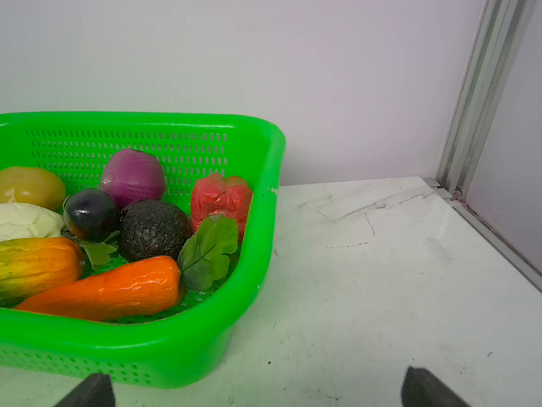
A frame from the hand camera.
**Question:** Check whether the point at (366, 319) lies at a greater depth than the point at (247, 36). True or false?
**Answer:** false

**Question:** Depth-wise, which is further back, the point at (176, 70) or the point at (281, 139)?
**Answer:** the point at (176, 70)

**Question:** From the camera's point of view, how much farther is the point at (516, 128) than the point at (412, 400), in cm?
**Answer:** 25.9 cm

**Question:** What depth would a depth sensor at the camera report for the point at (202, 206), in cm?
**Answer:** 27.7 cm

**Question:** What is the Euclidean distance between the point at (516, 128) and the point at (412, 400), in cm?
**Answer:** 36.5 cm

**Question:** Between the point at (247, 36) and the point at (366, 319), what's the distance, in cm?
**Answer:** 29.2 cm

